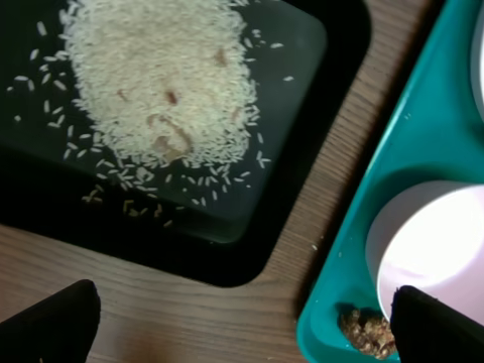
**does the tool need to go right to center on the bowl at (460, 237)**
yes

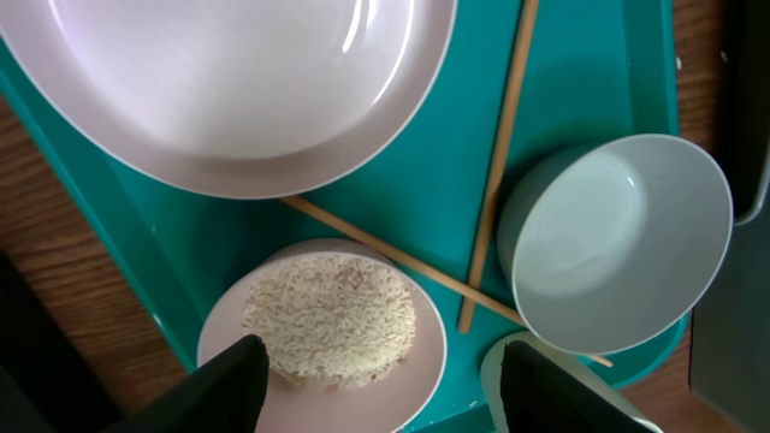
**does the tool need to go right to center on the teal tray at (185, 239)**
no

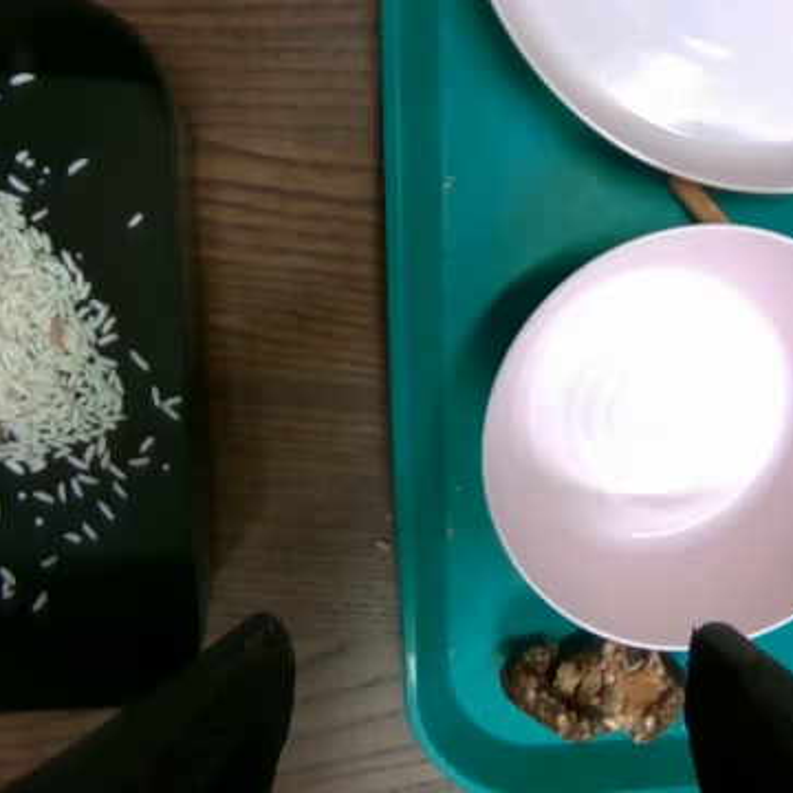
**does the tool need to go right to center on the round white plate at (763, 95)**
yes

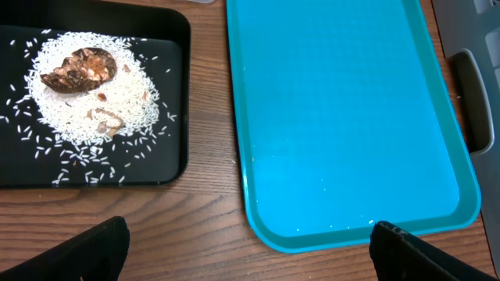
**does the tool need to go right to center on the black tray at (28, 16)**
no

